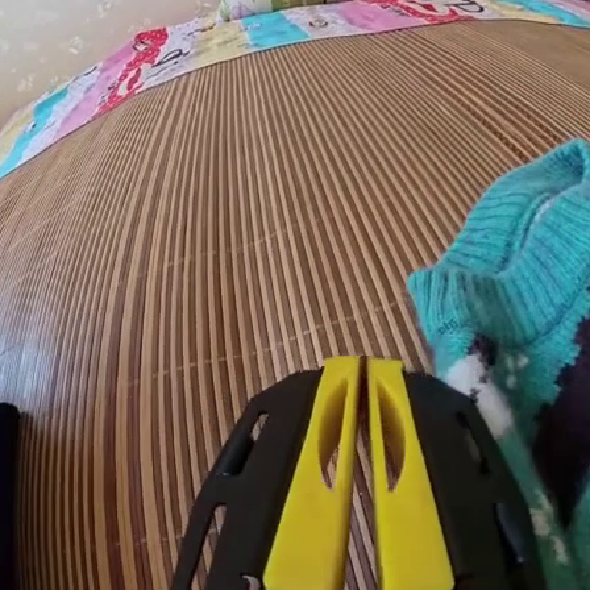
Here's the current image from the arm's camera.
<question>Taking depth into account, what's the distance between the spot at (320, 523) and the spot at (451, 582)? Use a full sentence.</question>
<answer>The spot at (320, 523) and the spot at (451, 582) sit about 2.9 centimetres from each other.</answer>
<question>The spot at (240, 563) from the spot at (123, 148), distance? Use a full sentence.</question>
<answer>The vector from the spot at (240, 563) to the spot at (123, 148) has a length of 52.6 centimetres.</answer>
<question>Check: the spot at (123, 148) nearer than 80 centimetres to camera? Reply YES or NO.</question>
<answer>YES</answer>
<question>how far away is the spot at (328, 499) from the camera in this shot
Use a full sentence.</question>
<answer>The distance between the camera and the spot at (328, 499) comes out to 7.1 centimetres.</answer>
<question>What depth does the camera see the spot at (452, 515) at? Use a full sentence.</question>
<answer>Looking through the camera, the spot at (452, 515) is about 6.2 centimetres away.</answer>
